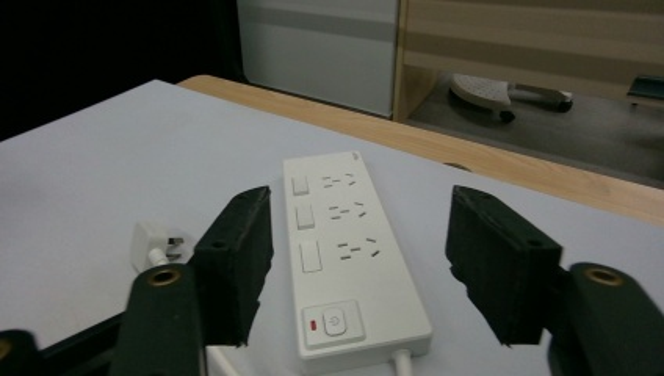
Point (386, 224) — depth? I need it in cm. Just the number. 28.5
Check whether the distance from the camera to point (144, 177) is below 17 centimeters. nope
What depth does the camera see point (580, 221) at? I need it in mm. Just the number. 311
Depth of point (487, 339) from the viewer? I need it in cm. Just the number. 23.2
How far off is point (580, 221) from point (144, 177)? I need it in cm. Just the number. 45.5
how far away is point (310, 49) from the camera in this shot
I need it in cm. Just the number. 159.1
